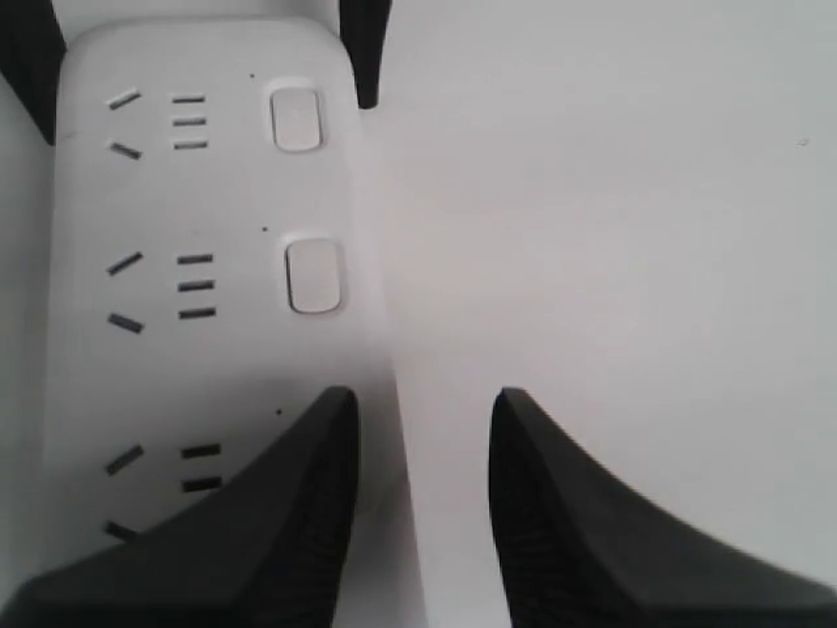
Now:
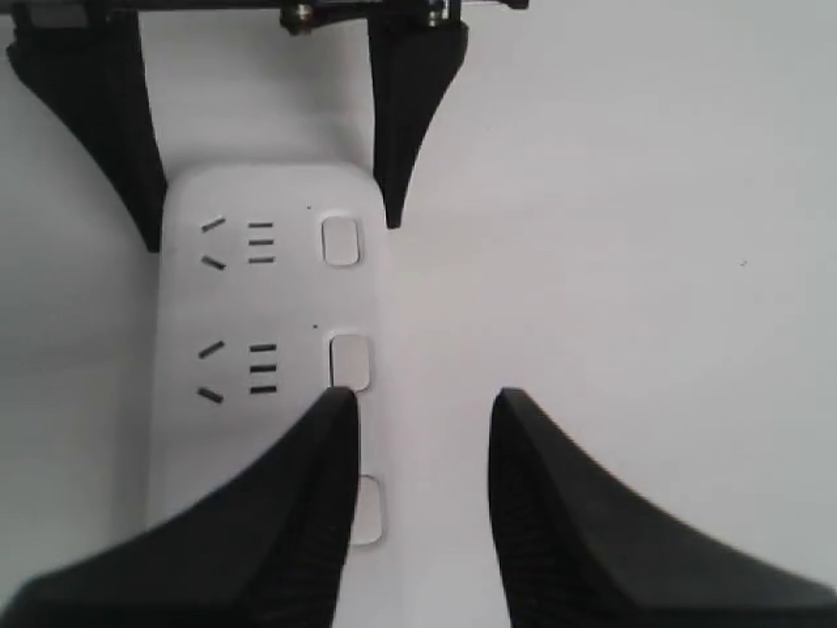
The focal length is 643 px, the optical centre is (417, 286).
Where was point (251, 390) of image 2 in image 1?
[180, 315]
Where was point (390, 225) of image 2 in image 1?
[362, 104]
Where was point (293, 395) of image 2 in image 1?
[237, 320]
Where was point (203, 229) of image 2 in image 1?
[111, 107]
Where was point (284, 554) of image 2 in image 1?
on the gripper
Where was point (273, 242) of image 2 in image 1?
[206, 122]
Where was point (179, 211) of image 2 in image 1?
[79, 84]
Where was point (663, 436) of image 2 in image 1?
[719, 357]
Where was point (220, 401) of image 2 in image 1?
[138, 329]
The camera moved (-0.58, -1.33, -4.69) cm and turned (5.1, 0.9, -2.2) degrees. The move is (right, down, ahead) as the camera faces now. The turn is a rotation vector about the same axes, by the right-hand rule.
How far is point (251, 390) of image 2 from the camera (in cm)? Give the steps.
Same point in image 1: (180, 315)
Lens distortion: small
Without the rotation = (180, 315) rotated by (-5.1, -0.9, 2.2) degrees = (165, 364)
Shift in x = 165 − 251 = -86 px
Pixels from centre = 165 − 417 = -252 px
Depth = (focal length × move right − pixels from centre × move ahead) ÷ shift = (643 × (-0.58) − (-252) × (-4.69)) ÷ (-86) = (-372.94 − 1181.88) ÷ (-86) = -1554.82 ÷ (-86) = 18.1 cm
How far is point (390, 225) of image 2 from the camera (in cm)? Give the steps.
Same point in image 1: (362, 104)
Lens distortion: small
Without the rotation = (362, 104) rotated by (-5.1, -0.9, 2.2) degrees = (359, 162)
Shift in y = 162 − 225 = -63 px
Pixels from centre = 162 − 286 = -124 px
Depth = (focal length × move down − pixels from centre × move ahead) ÷ shift = (643 × (-1.33) − (-124) × (-4.69)) ÷ (-63) = (-855.19 − 581.56) ÷ (-63) = -1436.75 ÷ (-63) = 22.8 cm
